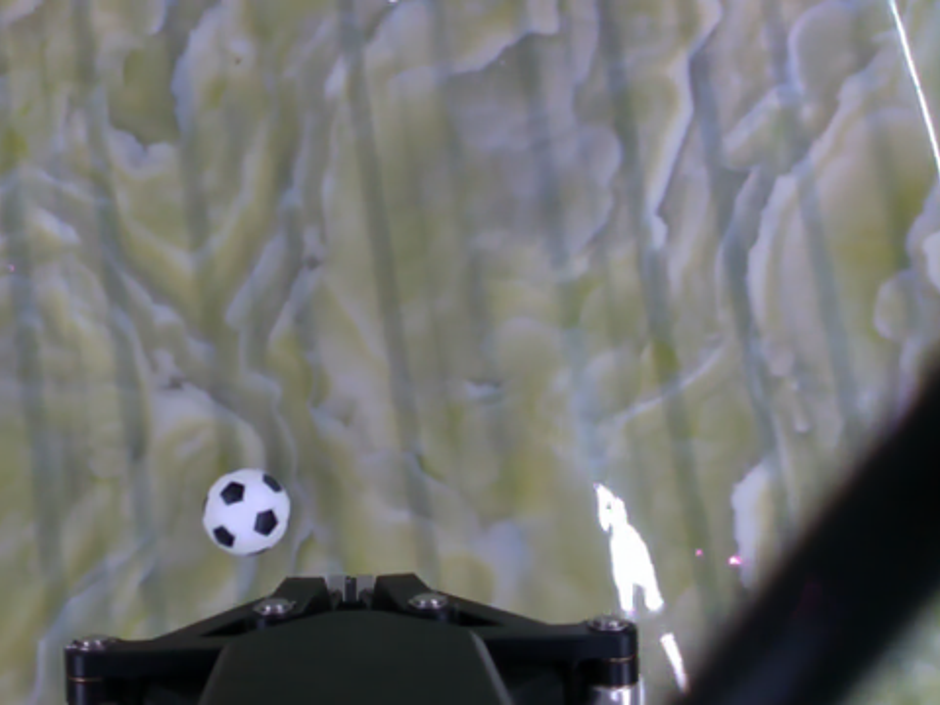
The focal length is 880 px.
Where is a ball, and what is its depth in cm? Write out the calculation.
Pixel: (247, 500)
Opposite edges: (246, 469), (246, 555)
Apparent span = 555 − 469 = 86 px
Physical span ≈ 3.4 cm
Depth = focal length × physical span ÷ apparent span = 880 × 3.4 ÷ 86 = 34.8 cm
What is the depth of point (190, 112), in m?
0.402
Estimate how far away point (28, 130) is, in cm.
39.8
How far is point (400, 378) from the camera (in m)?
0.394
